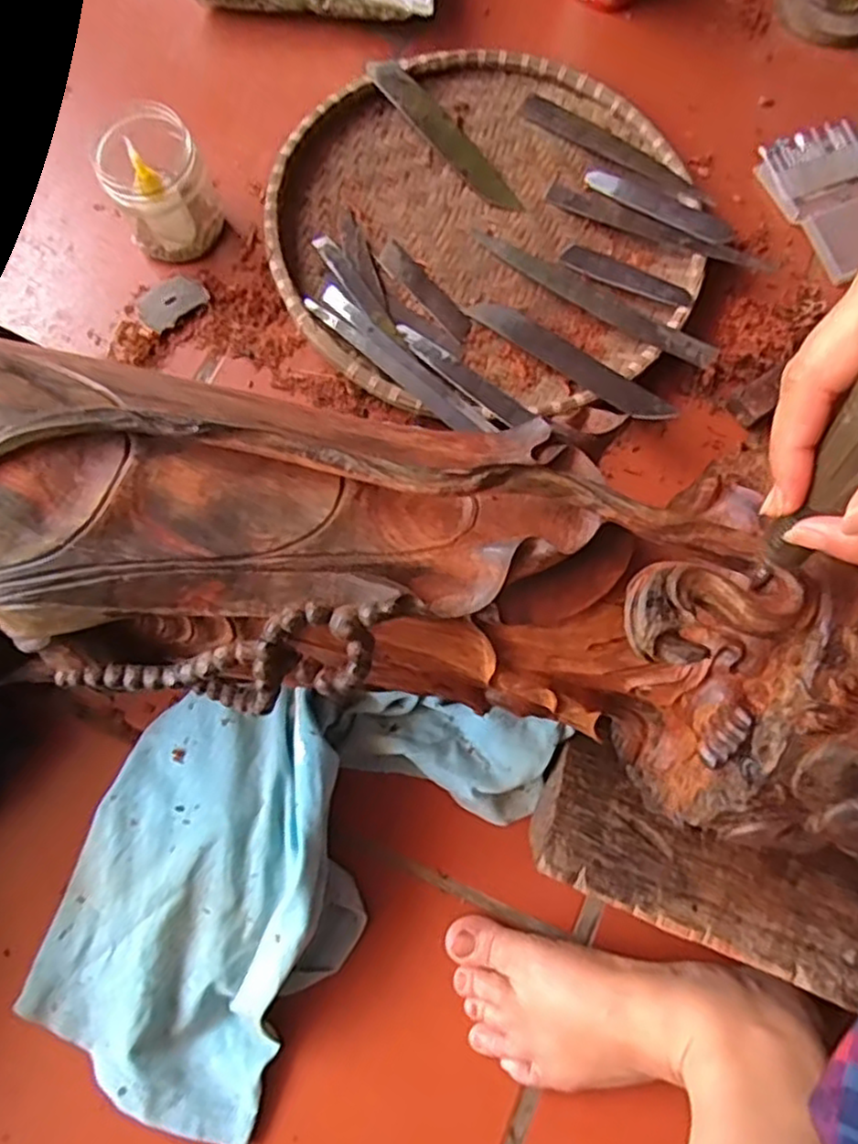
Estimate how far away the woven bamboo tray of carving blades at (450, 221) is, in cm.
56.8
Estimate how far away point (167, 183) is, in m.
0.50
